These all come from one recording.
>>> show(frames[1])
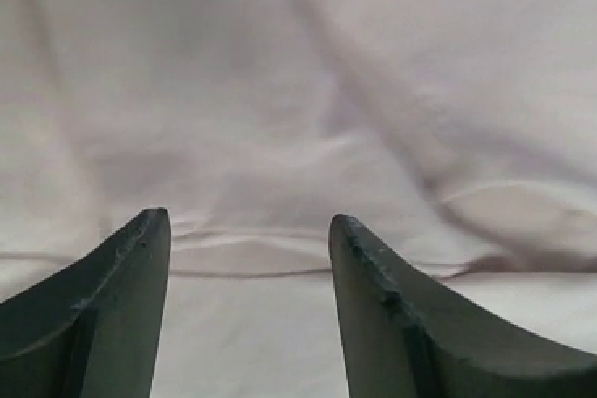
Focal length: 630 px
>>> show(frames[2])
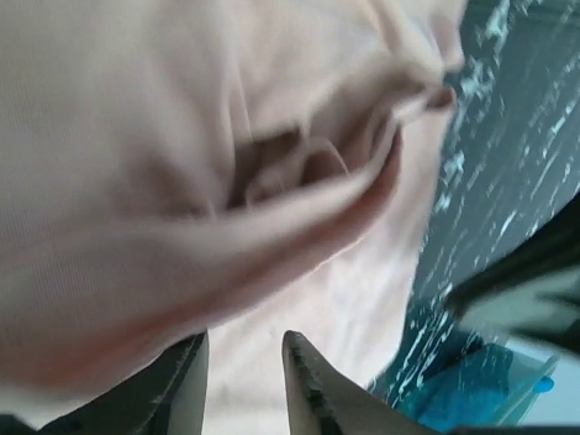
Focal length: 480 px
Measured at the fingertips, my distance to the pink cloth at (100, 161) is 6.7 centimetres.
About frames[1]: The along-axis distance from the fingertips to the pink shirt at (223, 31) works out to 6.7 centimetres.
